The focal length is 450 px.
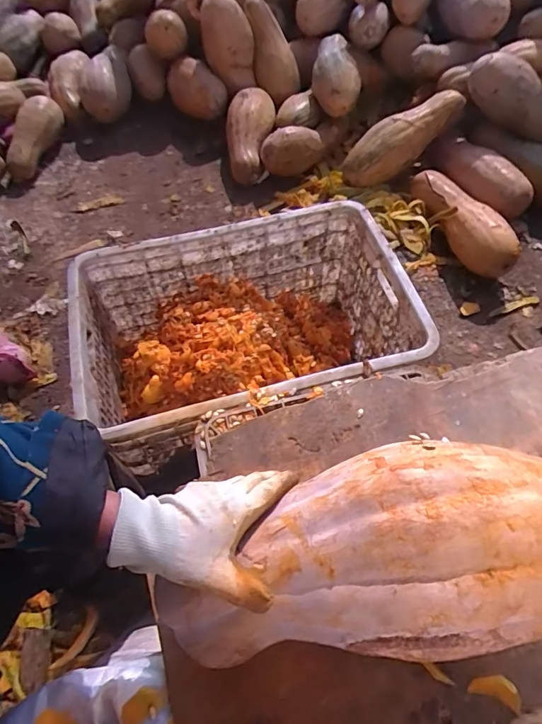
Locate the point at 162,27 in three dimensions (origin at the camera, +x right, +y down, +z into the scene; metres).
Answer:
(-0.300, -0.921, 1.231)

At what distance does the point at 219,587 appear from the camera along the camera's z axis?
34.1 centimetres

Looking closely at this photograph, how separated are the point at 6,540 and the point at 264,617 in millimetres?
214

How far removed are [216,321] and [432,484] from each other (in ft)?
1.660

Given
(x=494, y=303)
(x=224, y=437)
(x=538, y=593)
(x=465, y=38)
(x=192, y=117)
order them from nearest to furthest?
(x=538, y=593)
(x=224, y=437)
(x=494, y=303)
(x=465, y=38)
(x=192, y=117)

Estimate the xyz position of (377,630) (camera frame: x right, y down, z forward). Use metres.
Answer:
(0.081, 0.205, 0.341)

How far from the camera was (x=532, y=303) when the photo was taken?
1.019 meters

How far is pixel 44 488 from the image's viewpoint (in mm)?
342

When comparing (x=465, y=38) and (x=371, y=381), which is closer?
(x=371, y=381)

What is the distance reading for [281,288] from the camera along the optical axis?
0.930 meters

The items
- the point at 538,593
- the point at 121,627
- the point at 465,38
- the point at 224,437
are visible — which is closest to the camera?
the point at 538,593

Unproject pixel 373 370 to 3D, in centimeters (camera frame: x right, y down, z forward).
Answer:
(14.4, 1.2, 62.6)

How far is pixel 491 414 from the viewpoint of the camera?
22.30 inches

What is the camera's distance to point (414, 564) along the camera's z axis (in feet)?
1.086

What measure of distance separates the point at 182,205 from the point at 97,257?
19.76 inches

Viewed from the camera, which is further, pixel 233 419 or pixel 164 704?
pixel 233 419

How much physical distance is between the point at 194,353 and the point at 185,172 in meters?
0.764

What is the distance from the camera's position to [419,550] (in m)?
0.331

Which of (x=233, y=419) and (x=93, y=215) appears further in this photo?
(x=93, y=215)

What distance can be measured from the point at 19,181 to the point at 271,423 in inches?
46.33

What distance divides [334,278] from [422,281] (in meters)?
0.253

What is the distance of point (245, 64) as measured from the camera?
1.266 m

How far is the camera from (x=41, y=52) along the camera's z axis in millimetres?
1642
